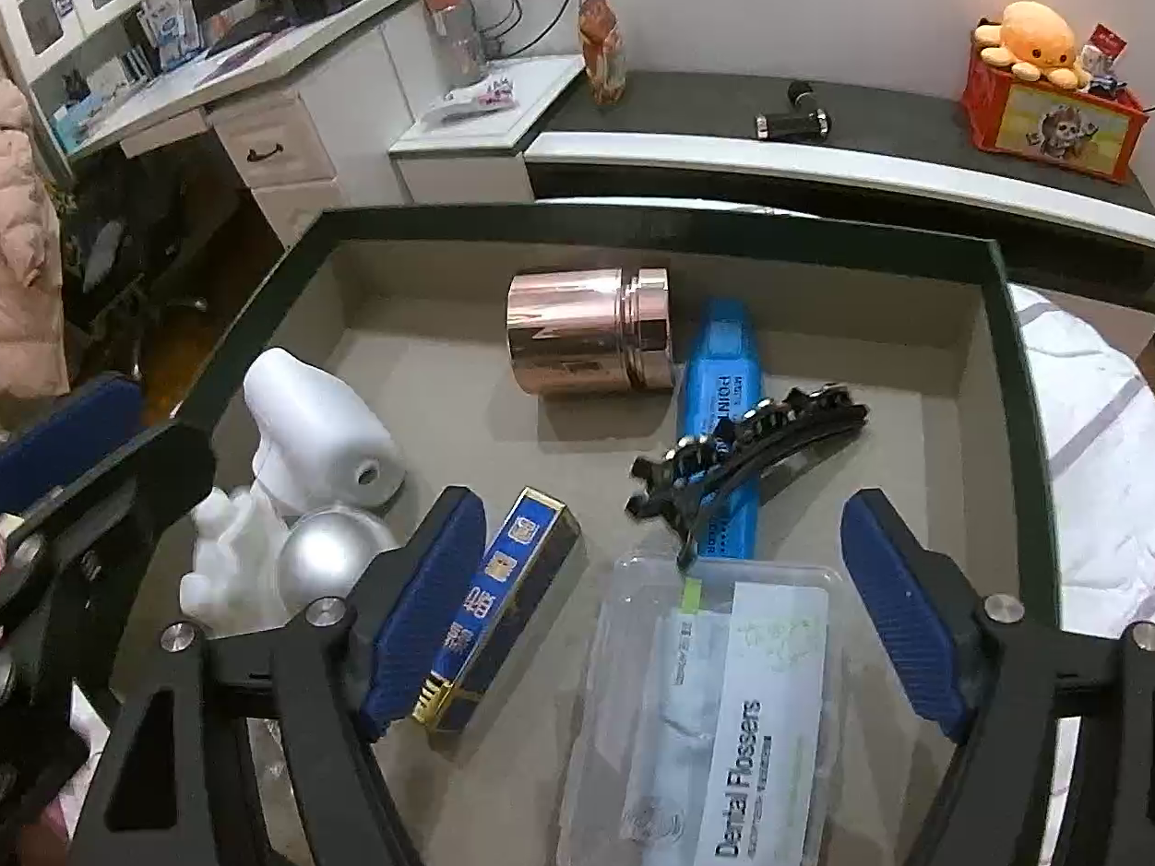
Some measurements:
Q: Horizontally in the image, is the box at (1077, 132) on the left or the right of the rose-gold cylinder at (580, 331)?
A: right
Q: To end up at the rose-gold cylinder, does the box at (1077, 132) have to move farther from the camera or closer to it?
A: closer
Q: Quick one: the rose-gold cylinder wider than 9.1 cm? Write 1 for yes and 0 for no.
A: 0
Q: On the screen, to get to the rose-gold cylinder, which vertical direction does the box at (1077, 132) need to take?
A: down
